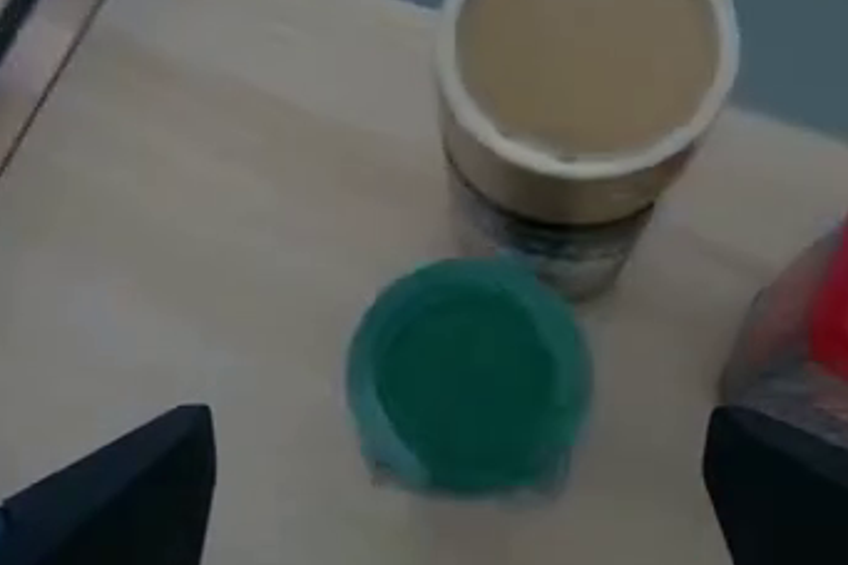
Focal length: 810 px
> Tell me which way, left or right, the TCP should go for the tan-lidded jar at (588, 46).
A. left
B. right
B.
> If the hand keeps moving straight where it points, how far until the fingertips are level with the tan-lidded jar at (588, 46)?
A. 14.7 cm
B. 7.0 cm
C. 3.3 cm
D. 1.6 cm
B.
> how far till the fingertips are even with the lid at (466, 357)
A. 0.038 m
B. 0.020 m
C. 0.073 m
A.
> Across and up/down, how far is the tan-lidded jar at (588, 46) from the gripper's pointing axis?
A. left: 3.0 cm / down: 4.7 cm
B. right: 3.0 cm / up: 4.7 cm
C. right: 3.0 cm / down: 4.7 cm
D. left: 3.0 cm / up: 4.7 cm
B.
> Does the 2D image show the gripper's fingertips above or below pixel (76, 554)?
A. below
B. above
B.
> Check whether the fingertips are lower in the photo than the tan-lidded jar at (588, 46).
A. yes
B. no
A.
